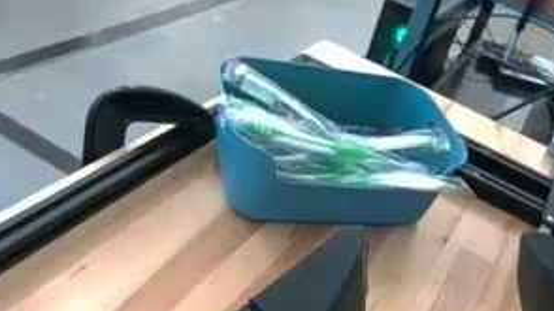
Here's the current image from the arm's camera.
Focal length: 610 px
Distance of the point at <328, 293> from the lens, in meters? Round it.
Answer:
about 0.08 m
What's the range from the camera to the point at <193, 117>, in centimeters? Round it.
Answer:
about 56 cm
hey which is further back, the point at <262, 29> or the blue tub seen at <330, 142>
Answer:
the point at <262, 29>
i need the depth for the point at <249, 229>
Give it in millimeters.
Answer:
about 495 mm
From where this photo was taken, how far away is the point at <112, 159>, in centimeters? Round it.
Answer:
about 51 cm
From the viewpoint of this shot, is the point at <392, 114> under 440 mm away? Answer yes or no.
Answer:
no
